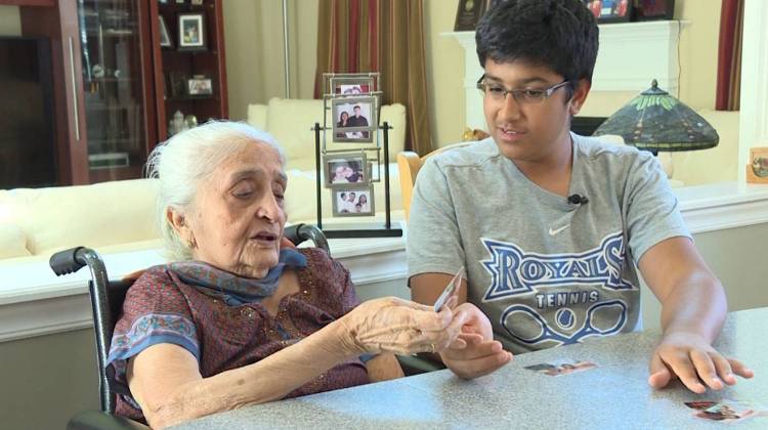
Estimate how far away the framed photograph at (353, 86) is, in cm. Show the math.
Opposite edges: (332, 86), (374, 86)
Physical size ≈ 9.9 cm
Apparent size = 374 - 332 = 42 px
Focal length ≈ 980 px
Depth = focal length × physical size / apparent size = 980 × 9.9 / 42 = 231.0 cm
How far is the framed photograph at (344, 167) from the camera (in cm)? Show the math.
Opposite edges: (323, 170), (370, 170)
Physical size ≈ 11.0 cm
Apparent size = 370 - 323 = 47 px
Depth = focal length × physical size / apparent size = 980 × 11.0 / 47 = 229.4 cm
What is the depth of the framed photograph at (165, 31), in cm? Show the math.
Opposite edges: (160, 14), (164, 47)
Physical size ≈ 23.1 cm
Apparent size = √((164 - 160)² + (47 - 14)²) = 33 px
Depth = focal length × physical size / apparent size = 980 × 23.1 / 33 = 686.0 cm
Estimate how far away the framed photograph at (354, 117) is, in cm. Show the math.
Opposite edges: (331, 119), (377, 119)
Physical size ≈ 10.7 cm
Apparent size = 377 - 331 = 46 px
Depth = focal length × physical size / apparent size = 980 × 10.7 / 46 = 228.0 cm
